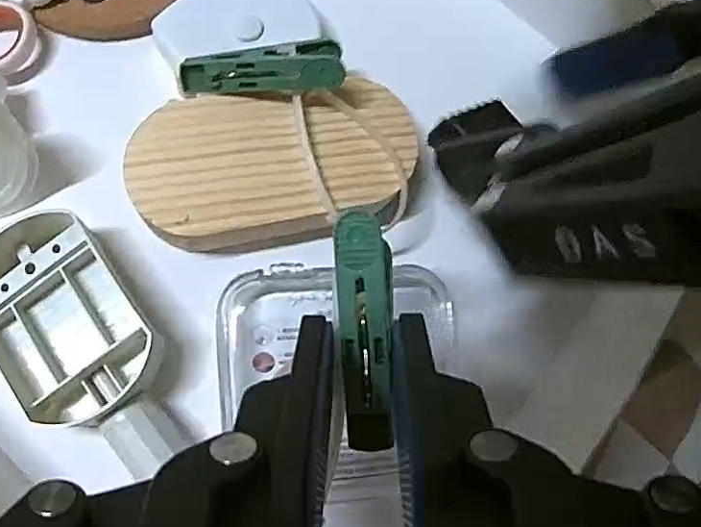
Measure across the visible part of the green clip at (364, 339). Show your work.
Physical span ≈ 4.9 cm
Opposite edges: (362, 210), (367, 451)
Span in the image = √((367 - 362)² + (451 - 210)²) = 241 px
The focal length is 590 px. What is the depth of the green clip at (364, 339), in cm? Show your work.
Depth = focal length · physical span / span in the image = 590 · 4.9 / 241 = 12.0 cm
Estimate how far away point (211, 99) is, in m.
0.175
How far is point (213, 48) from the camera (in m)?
0.189
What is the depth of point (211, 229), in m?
0.164
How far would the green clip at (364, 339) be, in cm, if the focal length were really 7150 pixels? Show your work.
Depth = focal length · physical span / span in the image = 7150 · 4.9 / 241 = 145.4 cm
